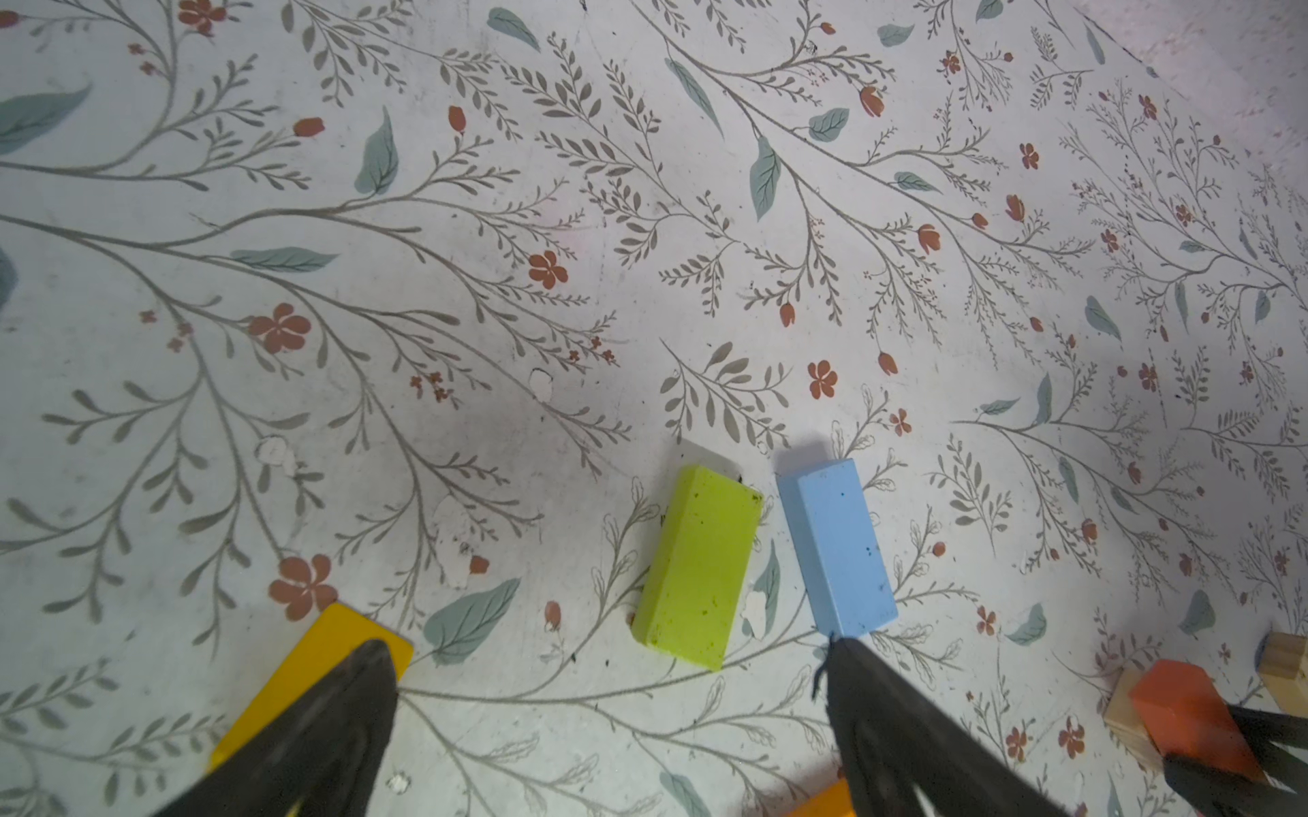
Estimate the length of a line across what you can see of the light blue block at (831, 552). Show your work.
True span ~ 3.2 cm
Endpoints: (798, 562), (876, 540)
Apparent span = sqrt((876 - 798)**2 + (562 - 540)**2) = 81 px
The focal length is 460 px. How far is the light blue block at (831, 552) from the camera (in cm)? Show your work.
Distance from the camera = focal length * true span / apparent span = 460 * 3.2 / 81 = 18.2 cm
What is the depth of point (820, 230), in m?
0.220
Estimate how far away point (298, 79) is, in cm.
16.3
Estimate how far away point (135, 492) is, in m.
0.132
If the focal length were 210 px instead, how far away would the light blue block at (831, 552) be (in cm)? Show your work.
Distance from the camera = focal length * true span / apparent span = 210 * 3.2 / 81 = 8.3 cm
